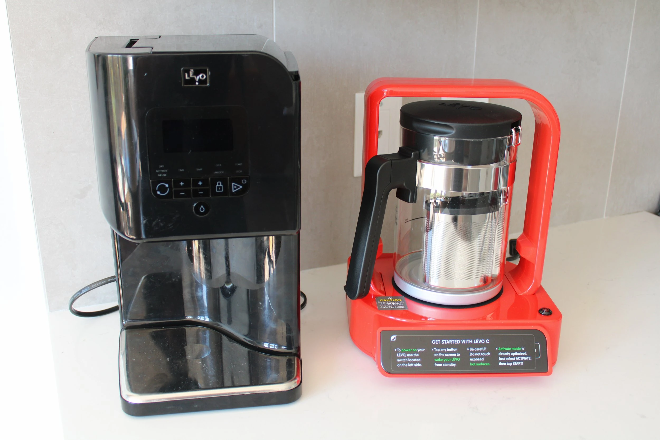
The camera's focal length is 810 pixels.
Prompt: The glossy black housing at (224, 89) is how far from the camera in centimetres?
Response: It's roughly 64.0 cm from the lens.

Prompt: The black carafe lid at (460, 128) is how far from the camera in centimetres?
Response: It's roughly 73.4 cm from the lens.

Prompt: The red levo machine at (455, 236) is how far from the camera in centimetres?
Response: It's roughly 78.3 cm from the lens.

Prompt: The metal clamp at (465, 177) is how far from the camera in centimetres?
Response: It's roughly 75.0 cm from the lens.

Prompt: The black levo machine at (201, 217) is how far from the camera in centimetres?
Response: It's roughly 66.9 cm from the lens.

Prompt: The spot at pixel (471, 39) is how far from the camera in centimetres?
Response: It's roughly 98.1 cm from the lens.

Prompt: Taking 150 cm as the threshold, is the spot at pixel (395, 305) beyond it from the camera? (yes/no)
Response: No.

